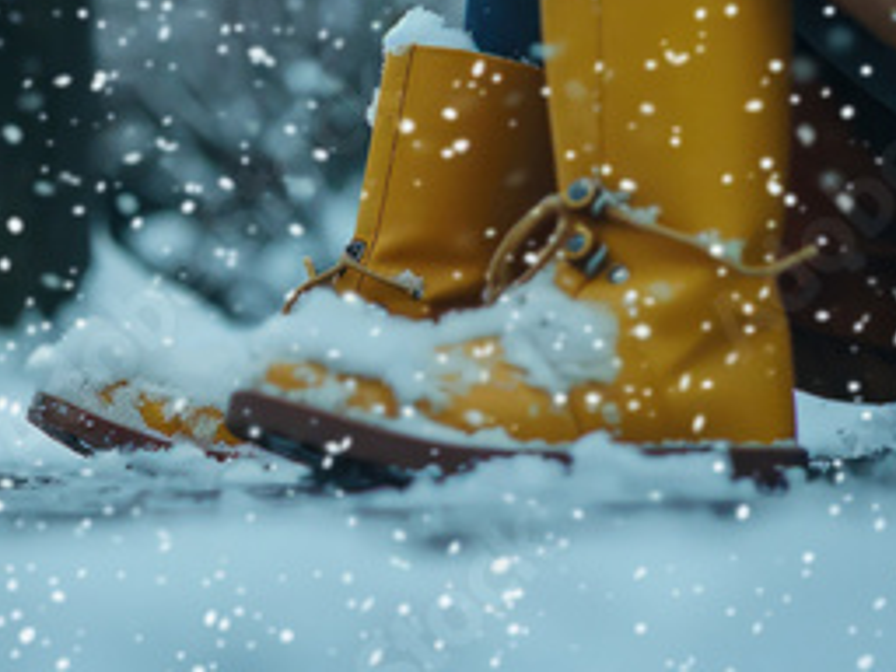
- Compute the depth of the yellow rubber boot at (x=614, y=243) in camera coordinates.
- roughly 1.44 meters
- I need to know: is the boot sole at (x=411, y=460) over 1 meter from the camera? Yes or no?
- yes
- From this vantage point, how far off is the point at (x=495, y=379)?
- roughly 1.40 meters
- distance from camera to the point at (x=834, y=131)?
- roughly 1.62 meters
